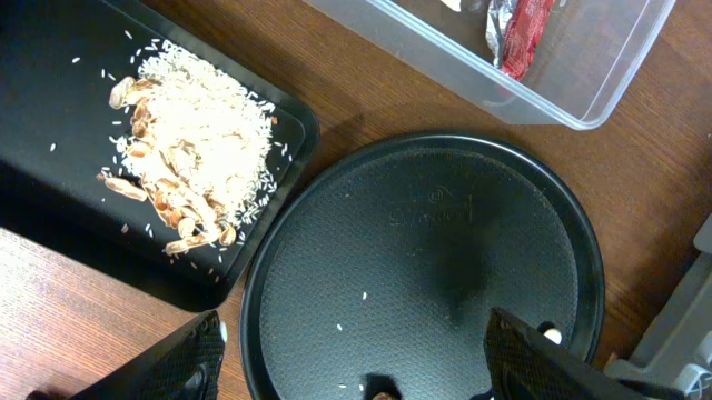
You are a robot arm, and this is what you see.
Which of pixel column 407, row 383 or pixel column 285, row 66 is the shorter distance from the camera?
Answer:
pixel column 285, row 66
Where along the depth axis is pixel column 650, row 298, counting from the camera? I need it in meters.
Answer:
0.408
Which sits further from the lens, pixel column 696, row 195 or pixel column 92, row 328?
Answer:
pixel column 696, row 195
Depth of pixel column 295, row 259 from the viewer? I need it in meters.
Answer:
0.329
